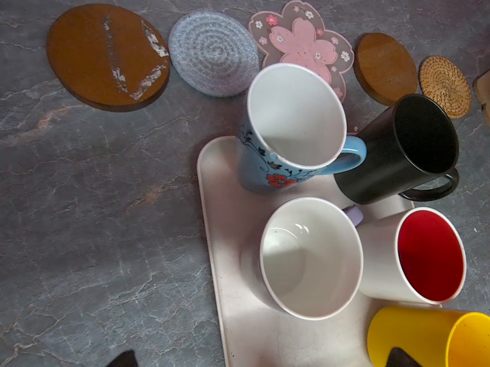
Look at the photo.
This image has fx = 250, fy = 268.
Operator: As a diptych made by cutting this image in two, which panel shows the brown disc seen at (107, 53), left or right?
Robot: left
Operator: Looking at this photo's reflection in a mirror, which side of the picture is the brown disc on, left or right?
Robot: right
